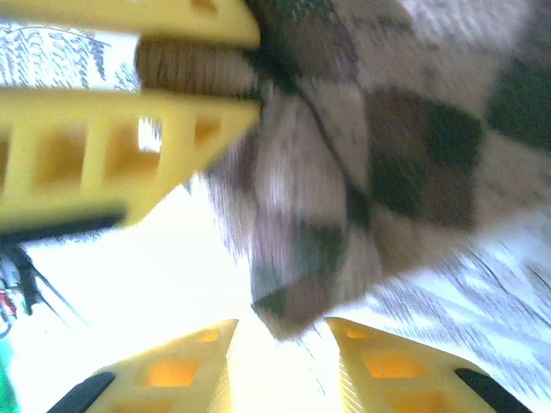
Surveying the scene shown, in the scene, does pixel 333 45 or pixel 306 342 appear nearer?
pixel 333 45

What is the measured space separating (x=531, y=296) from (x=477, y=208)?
23 millimetres

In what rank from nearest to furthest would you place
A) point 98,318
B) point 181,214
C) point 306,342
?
point 306,342 < point 181,214 < point 98,318

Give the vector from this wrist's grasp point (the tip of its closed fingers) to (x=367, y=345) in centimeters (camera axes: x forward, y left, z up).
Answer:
(-2.0, -1.8, 0.5)

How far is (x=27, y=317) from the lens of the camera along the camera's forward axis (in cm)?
36.5

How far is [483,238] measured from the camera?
3.00 inches

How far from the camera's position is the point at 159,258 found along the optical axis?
163 millimetres

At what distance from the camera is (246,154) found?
0.09 metres

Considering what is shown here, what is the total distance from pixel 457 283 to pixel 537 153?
3.5 cm

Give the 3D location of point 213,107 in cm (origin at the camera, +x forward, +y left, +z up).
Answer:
(6.7, 1.3, 2.0)

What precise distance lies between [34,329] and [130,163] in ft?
1.32

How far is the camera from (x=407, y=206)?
0.08m

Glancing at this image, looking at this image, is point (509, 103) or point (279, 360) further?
point (279, 360)

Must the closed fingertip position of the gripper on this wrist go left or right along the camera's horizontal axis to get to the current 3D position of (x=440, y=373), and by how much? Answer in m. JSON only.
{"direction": "right", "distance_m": 0.029}

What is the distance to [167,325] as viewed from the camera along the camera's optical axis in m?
0.18

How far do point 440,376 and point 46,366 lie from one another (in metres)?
0.46

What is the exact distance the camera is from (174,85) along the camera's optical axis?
70mm

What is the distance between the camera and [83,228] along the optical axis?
0.200ft

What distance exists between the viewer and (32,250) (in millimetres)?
288

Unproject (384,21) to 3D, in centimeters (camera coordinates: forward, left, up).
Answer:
(7.5, -2.4, 4.2)

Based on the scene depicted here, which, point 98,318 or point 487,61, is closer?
point 487,61

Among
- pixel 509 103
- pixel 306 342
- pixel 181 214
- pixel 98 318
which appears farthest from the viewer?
pixel 98 318

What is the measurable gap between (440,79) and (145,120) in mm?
62

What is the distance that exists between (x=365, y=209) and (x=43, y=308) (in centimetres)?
35.0

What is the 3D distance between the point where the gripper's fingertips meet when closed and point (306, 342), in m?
0.03

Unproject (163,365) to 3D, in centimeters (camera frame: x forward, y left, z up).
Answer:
(7.1, 2.4, -3.4)

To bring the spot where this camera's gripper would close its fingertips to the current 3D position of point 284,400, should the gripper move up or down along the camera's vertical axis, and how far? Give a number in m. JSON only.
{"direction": "down", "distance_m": 0.044}
